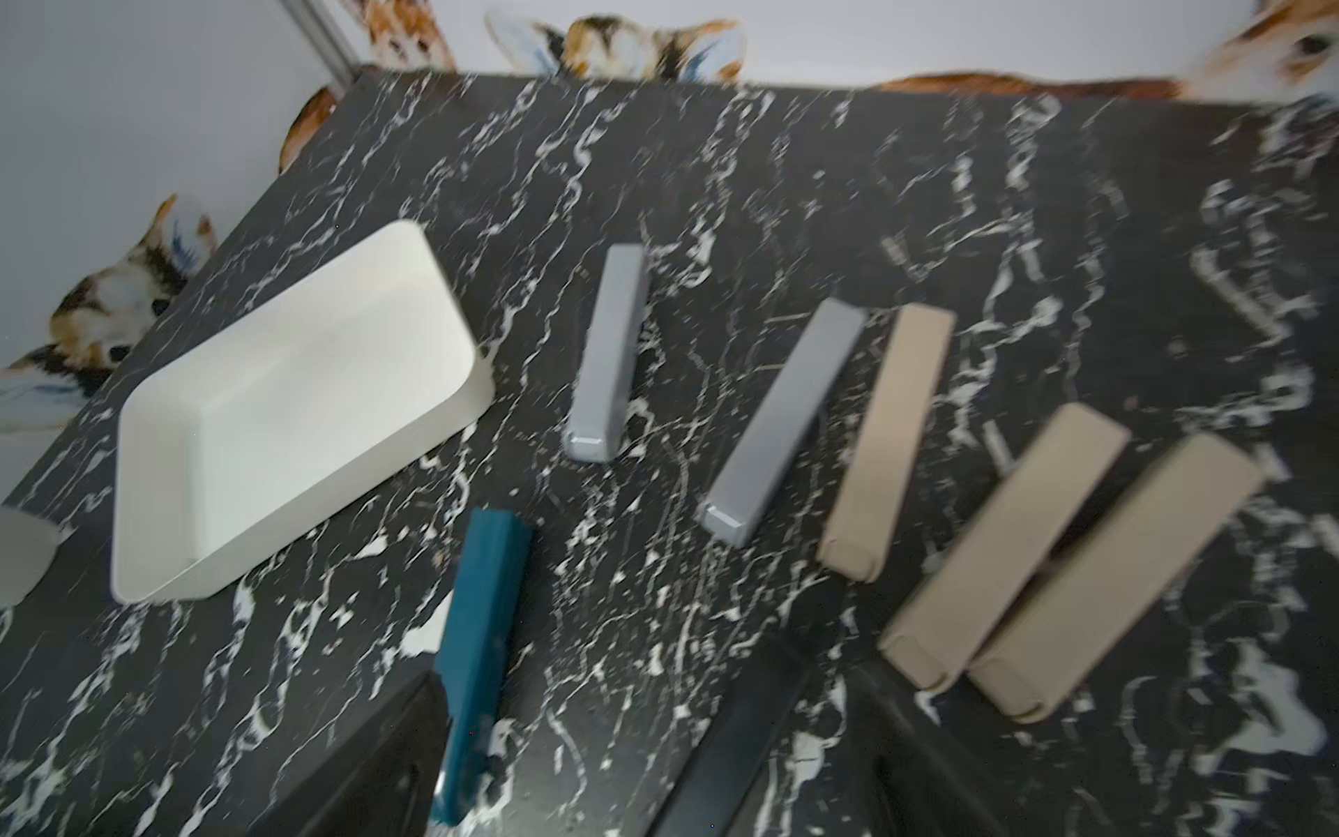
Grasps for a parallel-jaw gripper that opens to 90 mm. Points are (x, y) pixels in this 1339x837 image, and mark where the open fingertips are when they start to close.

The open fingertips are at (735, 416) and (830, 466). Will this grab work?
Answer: Yes

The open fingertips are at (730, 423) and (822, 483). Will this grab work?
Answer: Yes

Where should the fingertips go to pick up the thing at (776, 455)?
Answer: [[748, 414], [824, 453]]

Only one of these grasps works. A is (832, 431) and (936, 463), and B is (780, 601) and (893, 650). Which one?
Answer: A

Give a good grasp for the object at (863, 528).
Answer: [[838, 434], [929, 465]]

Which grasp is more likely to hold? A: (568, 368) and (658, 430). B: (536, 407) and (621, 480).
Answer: A

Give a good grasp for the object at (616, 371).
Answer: [[573, 360], [667, 361]]

